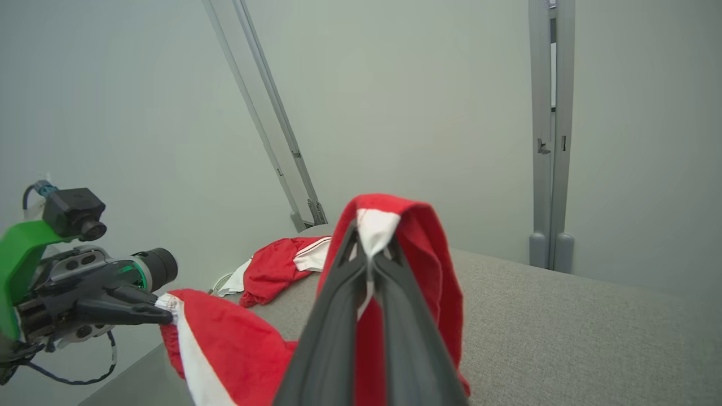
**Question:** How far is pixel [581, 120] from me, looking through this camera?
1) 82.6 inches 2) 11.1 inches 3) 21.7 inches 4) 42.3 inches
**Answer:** 3)

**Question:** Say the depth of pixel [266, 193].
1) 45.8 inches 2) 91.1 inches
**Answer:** 1)

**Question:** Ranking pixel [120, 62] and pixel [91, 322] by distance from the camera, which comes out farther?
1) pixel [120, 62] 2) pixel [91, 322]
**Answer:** 1)

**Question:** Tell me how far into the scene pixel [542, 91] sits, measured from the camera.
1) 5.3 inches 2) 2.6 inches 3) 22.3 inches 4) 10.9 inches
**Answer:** 3)

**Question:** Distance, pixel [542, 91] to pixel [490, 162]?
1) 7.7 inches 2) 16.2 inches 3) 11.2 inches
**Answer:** 1)

